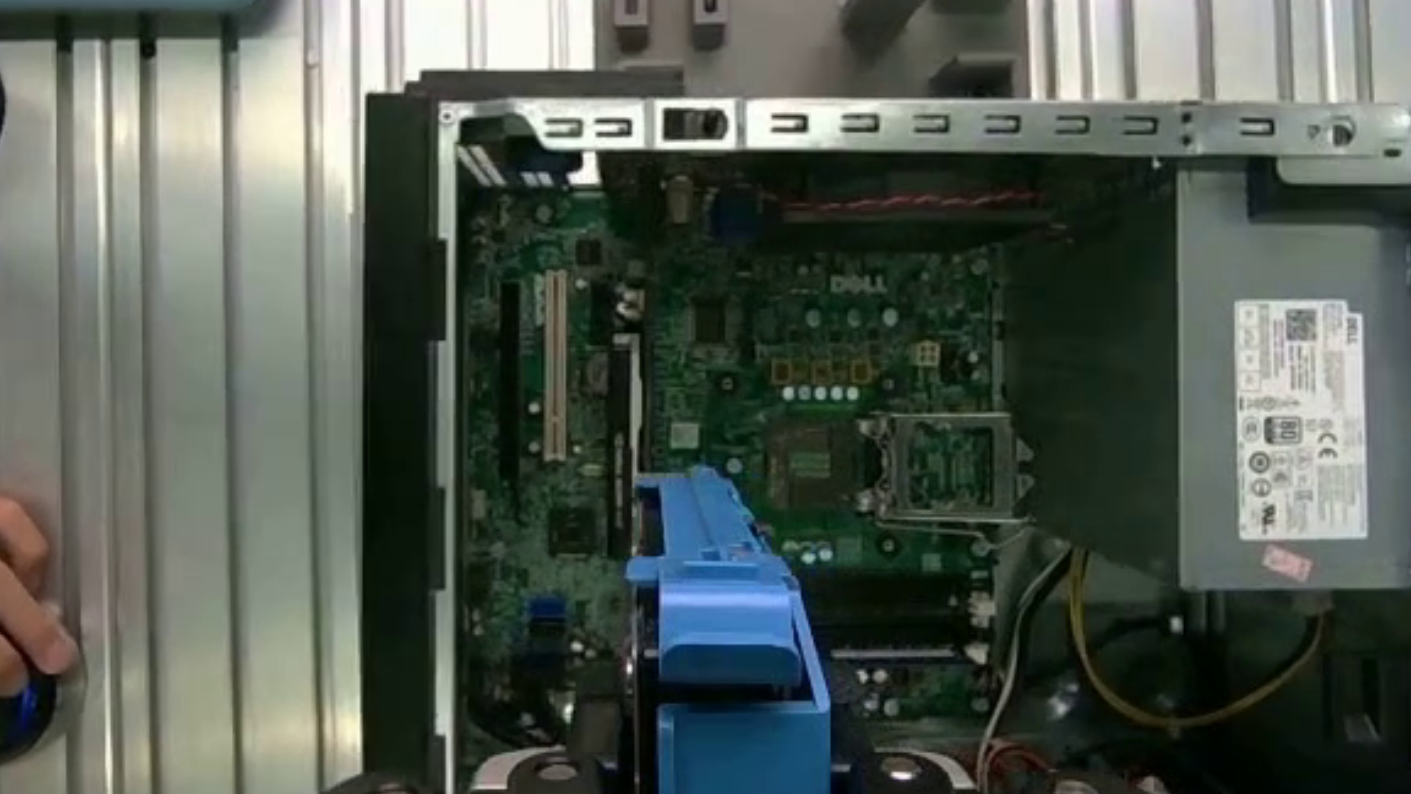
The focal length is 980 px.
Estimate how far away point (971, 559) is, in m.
0.448
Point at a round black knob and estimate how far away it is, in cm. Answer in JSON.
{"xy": [13, 724], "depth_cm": 42.1}
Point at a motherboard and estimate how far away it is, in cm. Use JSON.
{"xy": [826, 376], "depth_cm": 44.3}
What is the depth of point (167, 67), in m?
0.467
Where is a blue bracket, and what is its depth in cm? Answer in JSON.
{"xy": [743, 689], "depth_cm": 12.6}
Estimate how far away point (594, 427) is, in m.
0.444
